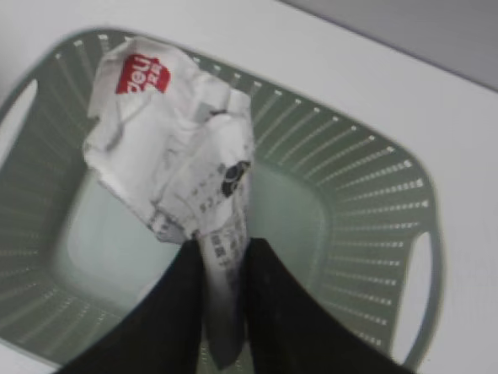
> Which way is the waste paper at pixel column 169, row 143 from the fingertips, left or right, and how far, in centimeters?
Left 1.4 cm
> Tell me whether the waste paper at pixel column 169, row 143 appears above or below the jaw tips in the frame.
Above
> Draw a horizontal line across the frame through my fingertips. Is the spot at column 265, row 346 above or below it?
Below
